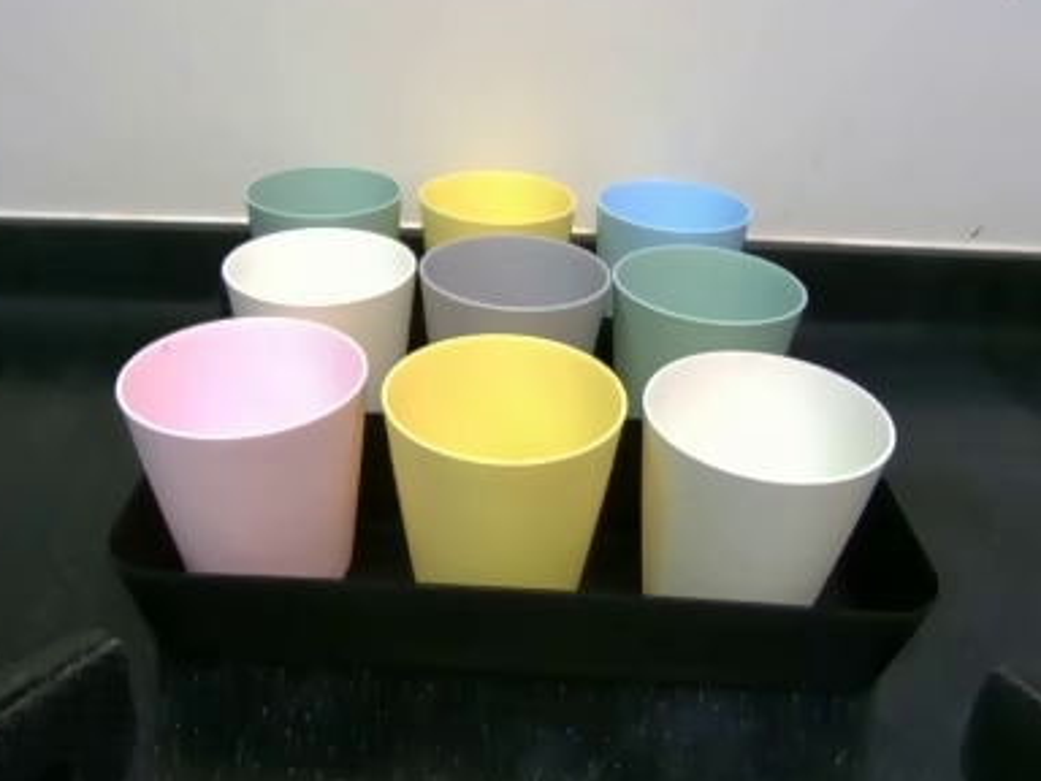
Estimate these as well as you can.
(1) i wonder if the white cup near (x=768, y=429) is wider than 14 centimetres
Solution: no
